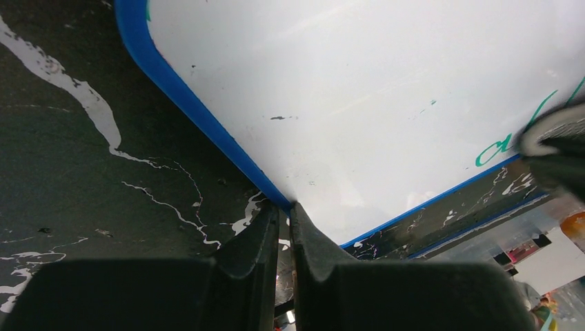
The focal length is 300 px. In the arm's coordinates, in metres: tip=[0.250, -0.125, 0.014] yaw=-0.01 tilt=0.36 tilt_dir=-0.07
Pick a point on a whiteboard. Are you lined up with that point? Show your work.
Whiteboard: at (372, 96)
Where the gripper would land: (282, 203)
Offset right in the picture ≈ 0.035 m
Offset up in the picture ≈ 0.058 m
Picture right, in the arm's axes = (cos(yaw), sin(yaw)) = (cos(-0.01), sin(-0.01)) = (1.000, -0.010)
Picture up, in the arm's axes = (-sin(yaw), cos(yaw)) = (0.010, 1.000)
Move = offset right * picture right + offset up * picture up = 0.035 * (1.000, -0.010) + 0.058 * (0.010, 1.000) = (0.036, 0.058) m
Goal = tip + move = (0.250, -0.125) + (0.036, 0.058) = (0.286, -0.067) m
Length of the move = sqrt(0.036^2 + 0.058^2) = 0.068 m
Lined up (within 0.02 m)? 0.068 >= 0.02, so no
